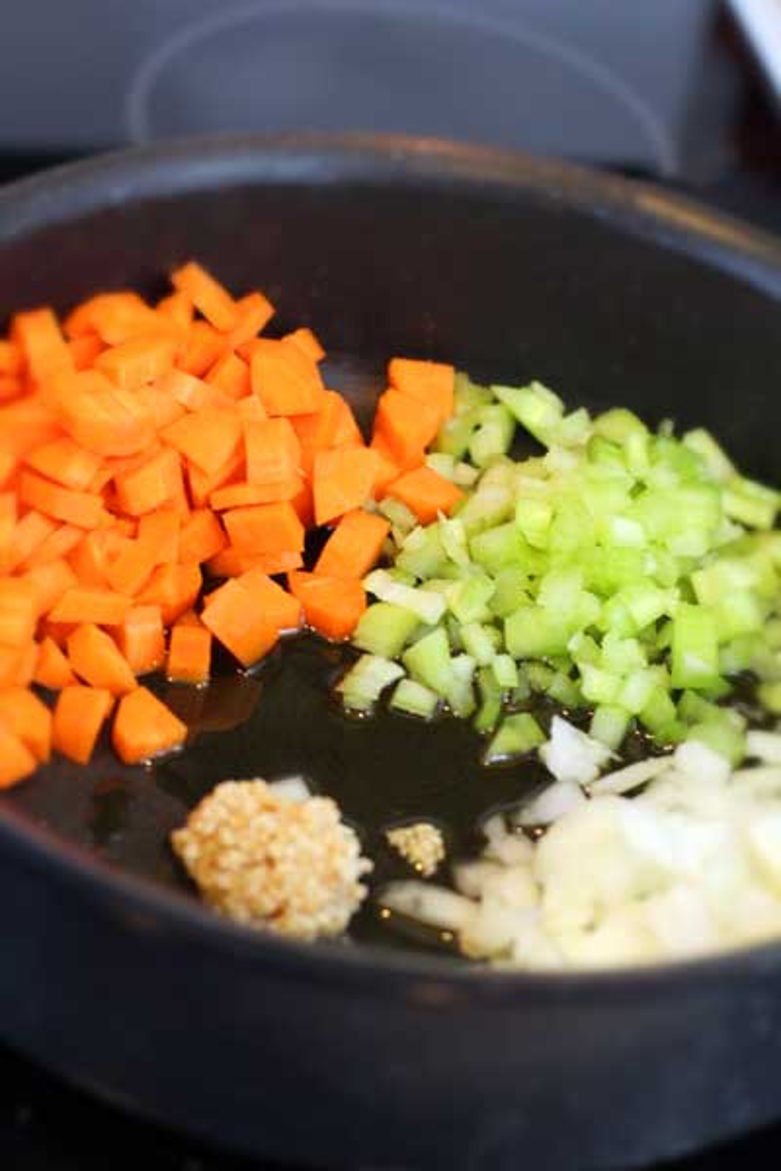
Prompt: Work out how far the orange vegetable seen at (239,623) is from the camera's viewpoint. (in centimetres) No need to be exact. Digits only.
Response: 40

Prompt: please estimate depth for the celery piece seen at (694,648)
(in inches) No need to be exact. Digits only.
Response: 16

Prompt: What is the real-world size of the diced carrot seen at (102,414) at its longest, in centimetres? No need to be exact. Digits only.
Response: 2

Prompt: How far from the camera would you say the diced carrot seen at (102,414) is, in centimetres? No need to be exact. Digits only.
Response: 39

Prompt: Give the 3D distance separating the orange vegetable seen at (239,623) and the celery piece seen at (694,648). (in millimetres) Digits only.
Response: 77

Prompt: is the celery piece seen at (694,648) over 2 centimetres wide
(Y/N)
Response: N.

